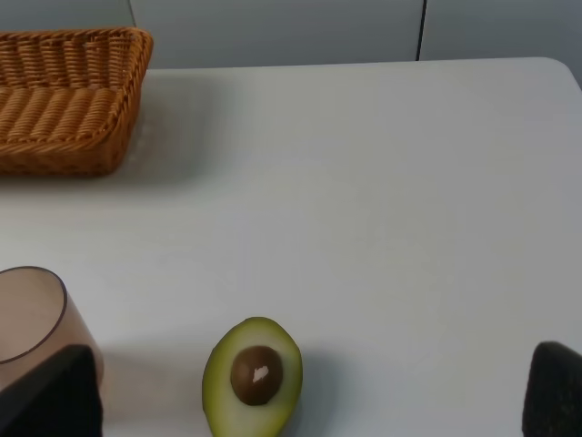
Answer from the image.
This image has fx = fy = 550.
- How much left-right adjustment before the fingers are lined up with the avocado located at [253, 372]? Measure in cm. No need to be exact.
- About 3 cm left.
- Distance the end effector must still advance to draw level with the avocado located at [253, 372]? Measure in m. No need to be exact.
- Estimated 0.19 m.
